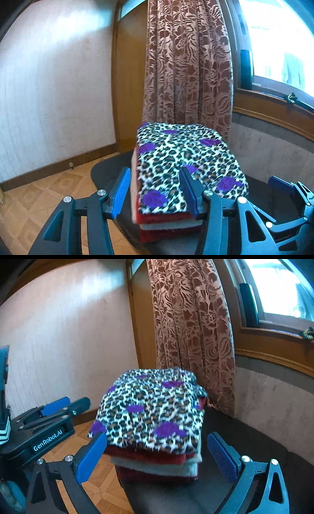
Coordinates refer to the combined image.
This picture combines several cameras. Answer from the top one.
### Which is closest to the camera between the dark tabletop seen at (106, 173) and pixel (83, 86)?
The dark tabletop seen at (106, 173)

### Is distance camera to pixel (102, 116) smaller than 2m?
Yep

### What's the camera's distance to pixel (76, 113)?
1.32m

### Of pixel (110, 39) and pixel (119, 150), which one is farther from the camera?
Pixel (119, 150)

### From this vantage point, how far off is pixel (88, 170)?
1.39m

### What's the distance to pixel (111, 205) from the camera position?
0.07m

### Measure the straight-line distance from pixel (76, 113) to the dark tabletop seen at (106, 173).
1.17m

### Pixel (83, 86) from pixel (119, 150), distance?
1.14m

